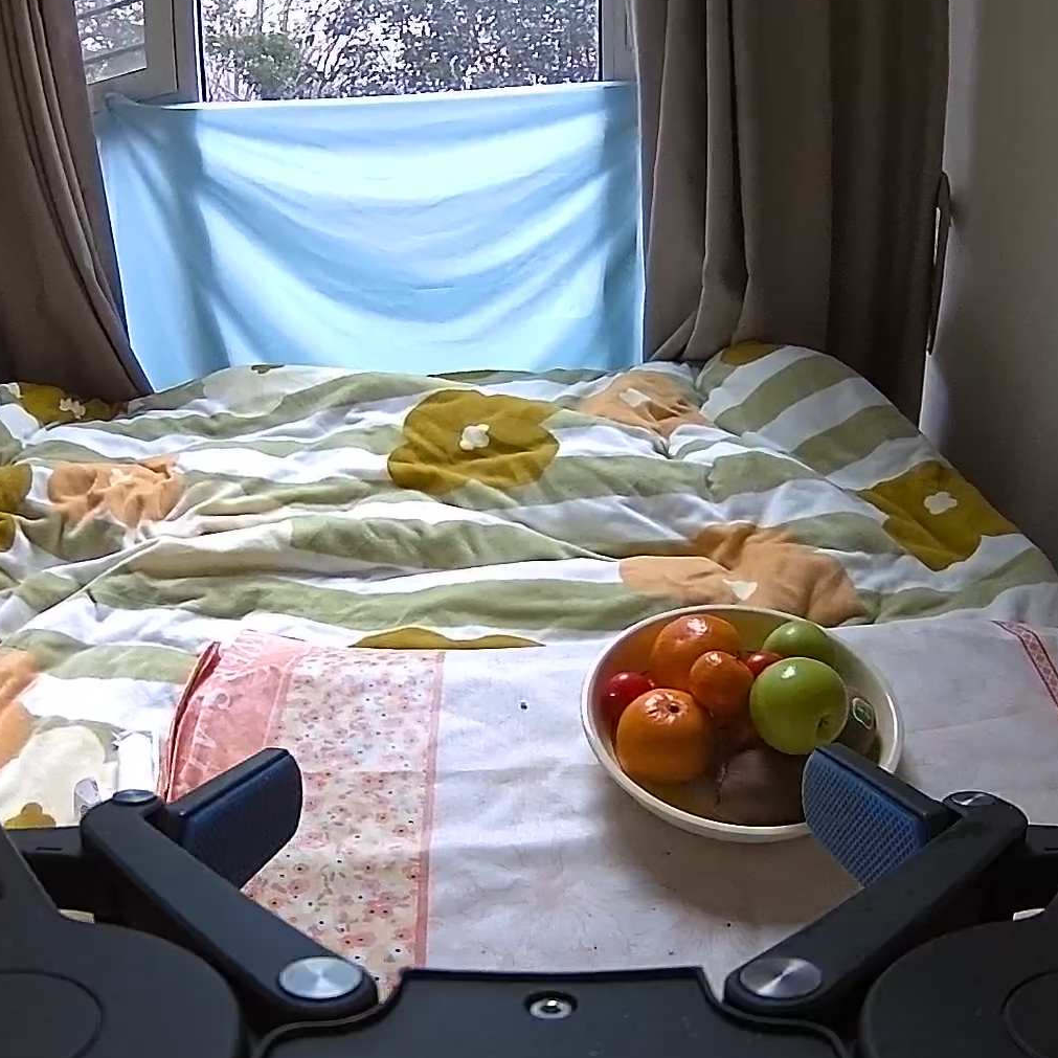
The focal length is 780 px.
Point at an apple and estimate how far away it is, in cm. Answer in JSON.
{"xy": [798, 702], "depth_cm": 39.6}
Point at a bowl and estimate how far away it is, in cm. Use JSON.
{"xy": [624, 655], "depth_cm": 50.8}
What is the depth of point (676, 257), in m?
1.365
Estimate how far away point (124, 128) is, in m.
1.287
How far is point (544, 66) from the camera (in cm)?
135.4
